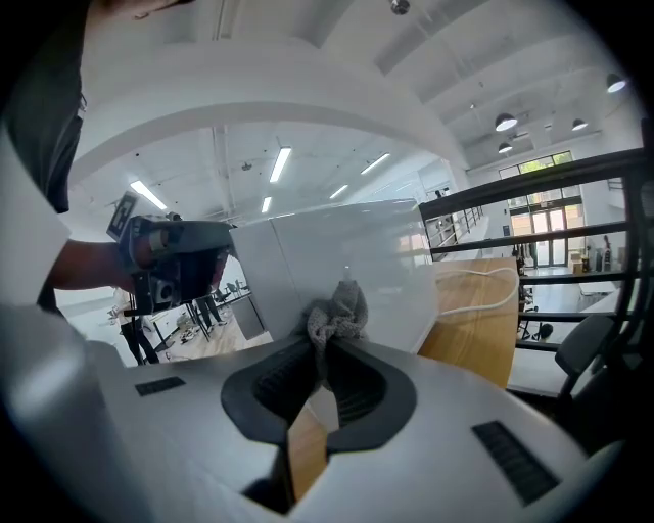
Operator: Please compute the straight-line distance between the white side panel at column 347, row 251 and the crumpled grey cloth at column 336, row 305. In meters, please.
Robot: Around 0.051 m.
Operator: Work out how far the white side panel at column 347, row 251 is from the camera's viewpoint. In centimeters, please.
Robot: Around 13.8 cm.
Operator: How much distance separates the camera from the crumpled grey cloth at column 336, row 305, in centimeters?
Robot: Around 11.1 cm.
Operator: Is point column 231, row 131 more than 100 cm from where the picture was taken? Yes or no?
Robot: Yes.
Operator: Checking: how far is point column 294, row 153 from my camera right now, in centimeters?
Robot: Around 363.3 cm.
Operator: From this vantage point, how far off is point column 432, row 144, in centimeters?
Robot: Around 234.6 cm.
